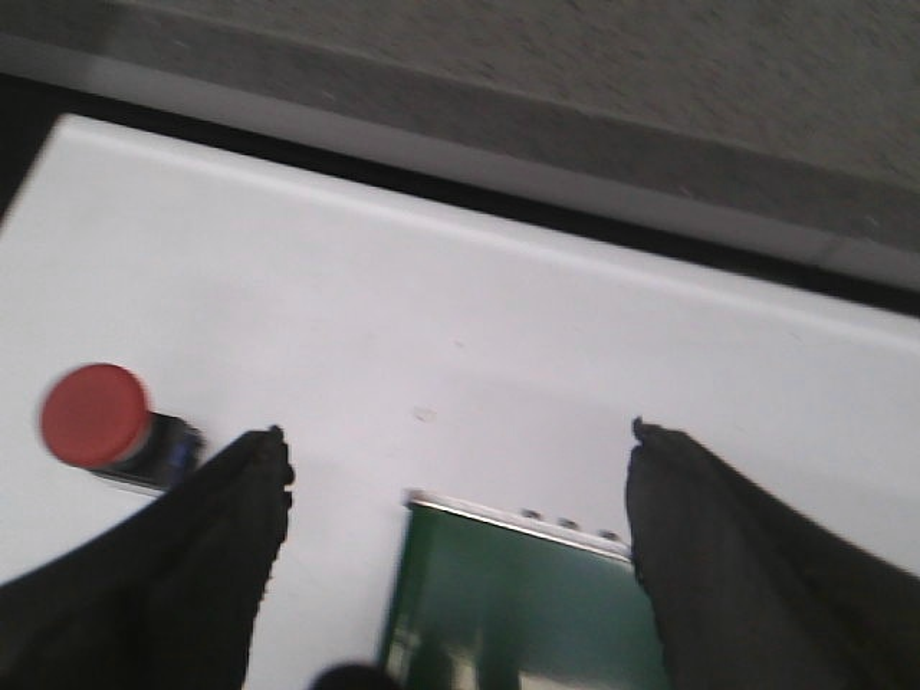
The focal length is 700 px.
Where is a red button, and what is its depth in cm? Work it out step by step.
Pixel: (94, 413)
Opposite edges: (76, 369), (112, 462)
Apparent size = √((112 - 76)² + (462 - 369)²) = 100 px
Real size ≈ 3.8 cm
Depth = focal length · real size / apparent size = 700 · 3.8 / 100 = 26.6 cm
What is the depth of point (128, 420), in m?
0.250
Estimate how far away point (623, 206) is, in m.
0.362
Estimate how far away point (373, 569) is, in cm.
30.0
